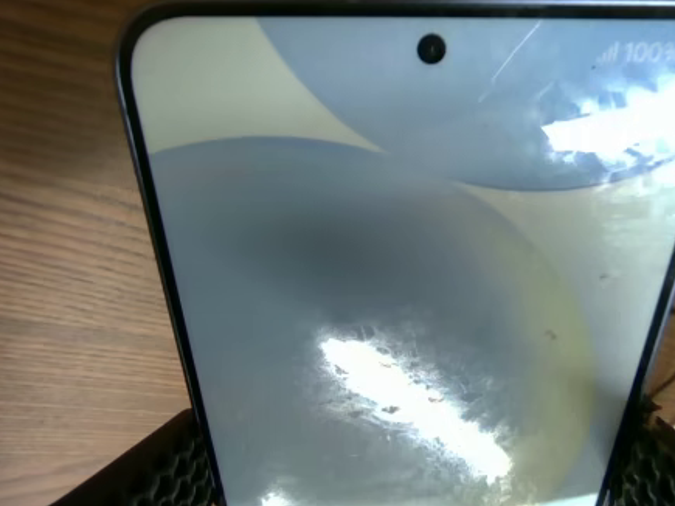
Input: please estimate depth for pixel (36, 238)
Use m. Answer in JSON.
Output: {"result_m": 0.218}
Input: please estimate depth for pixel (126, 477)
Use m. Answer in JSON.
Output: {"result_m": 0.067}
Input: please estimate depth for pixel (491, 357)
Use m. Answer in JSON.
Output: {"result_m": 0.078}
